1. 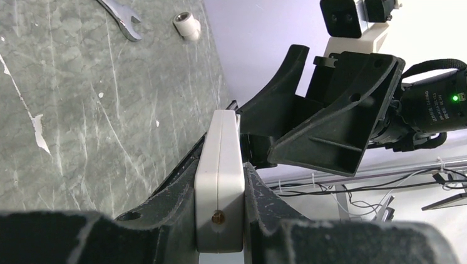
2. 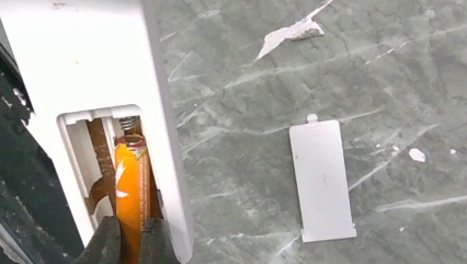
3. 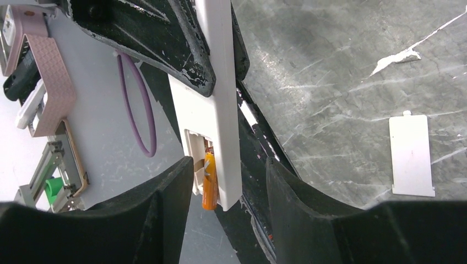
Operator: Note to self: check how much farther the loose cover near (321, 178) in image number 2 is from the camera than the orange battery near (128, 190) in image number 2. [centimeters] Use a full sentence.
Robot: Along the optical axis, the loose cover near (321, 178) in image number 2 lies beyond the orange battery near (128, 190) in image number 2 by 11.7 centimetres.
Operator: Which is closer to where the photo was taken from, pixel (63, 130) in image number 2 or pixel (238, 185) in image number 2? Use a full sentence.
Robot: Comparing pixel (63, 130) in image number 2 and pixel (238, 185) in image number 2, the smaller distance from the camera belongs to pixel (63, 130) in image number 2.
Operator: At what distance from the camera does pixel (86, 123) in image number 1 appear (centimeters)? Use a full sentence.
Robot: Pixel (86, 123) in image number 1 appears at a camera distance of 26.2 centimetres.
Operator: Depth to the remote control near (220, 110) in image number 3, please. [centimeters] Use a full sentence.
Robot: The remote control near (220, 110) in image number 3 is at a depth of 12.7 centimetres.
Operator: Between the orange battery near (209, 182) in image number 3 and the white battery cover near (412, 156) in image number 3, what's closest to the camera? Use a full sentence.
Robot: Of the orange battery near (209, 182) in image number 3 and the white battery cover near (412, 156) in image number 3, nearest the camera position is the orange battery.
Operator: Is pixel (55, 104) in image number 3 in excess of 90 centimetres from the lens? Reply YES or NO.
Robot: NO
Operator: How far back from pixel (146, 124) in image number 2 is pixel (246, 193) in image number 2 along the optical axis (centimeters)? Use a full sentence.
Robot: Along the optical axis, pixel (246, 193) in image number 2 lies beyond pixel (146, 124) in image number 2 by 12.8 centimetres.
